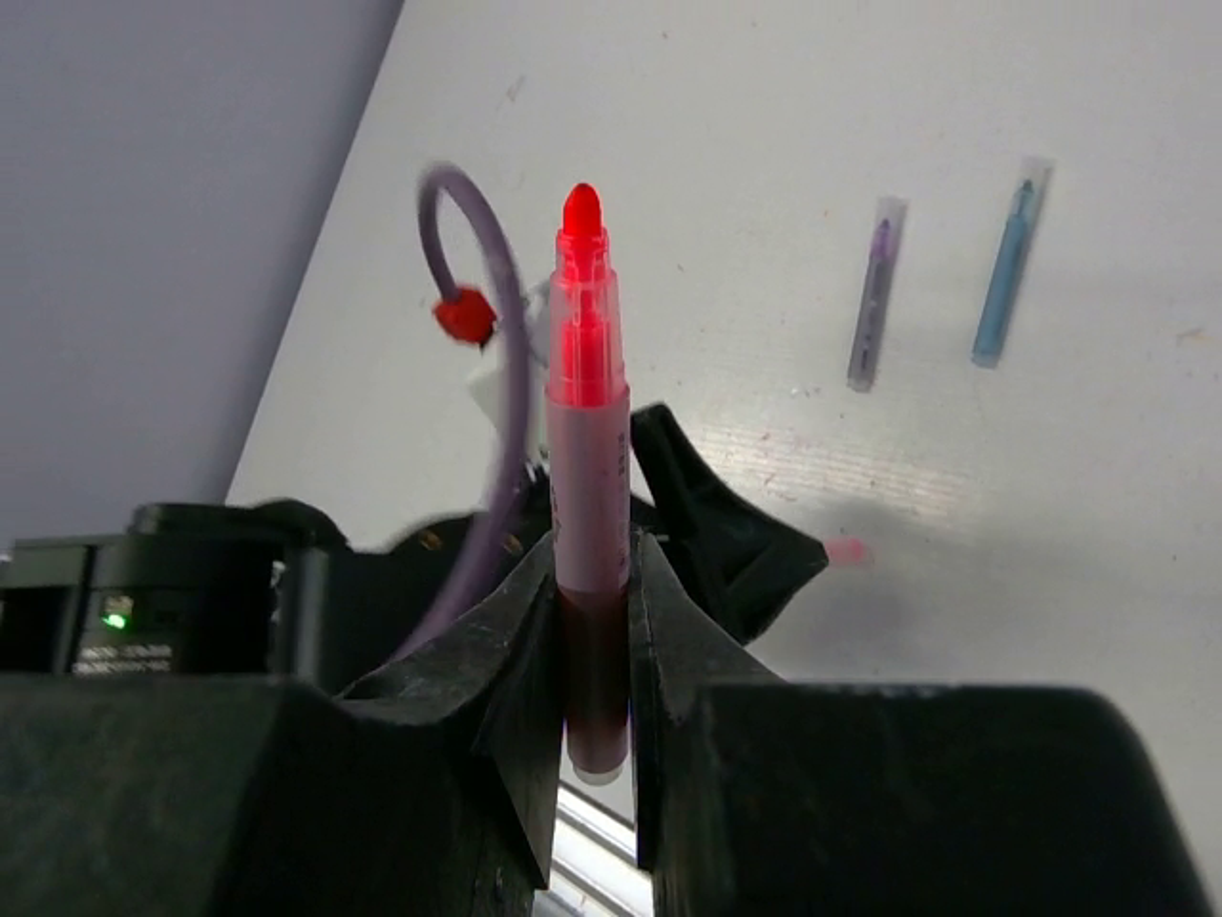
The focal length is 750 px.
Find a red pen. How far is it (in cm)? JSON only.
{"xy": [587, 383], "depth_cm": 9.3}
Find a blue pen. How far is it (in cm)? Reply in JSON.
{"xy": [1020, 224], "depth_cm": 40.5}
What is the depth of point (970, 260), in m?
0.42
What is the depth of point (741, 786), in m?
0.03
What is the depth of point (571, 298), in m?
0.09
